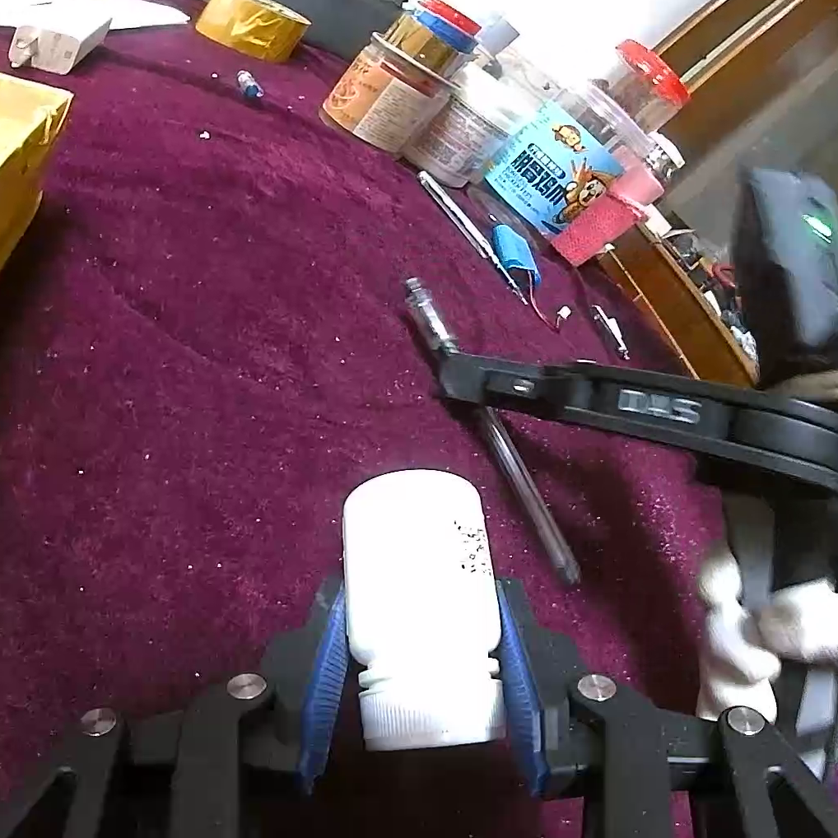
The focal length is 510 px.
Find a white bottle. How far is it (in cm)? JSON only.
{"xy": [420, 583], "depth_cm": 10.4}
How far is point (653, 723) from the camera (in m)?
0.067
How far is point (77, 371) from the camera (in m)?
0.110
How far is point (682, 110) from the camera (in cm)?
108.3
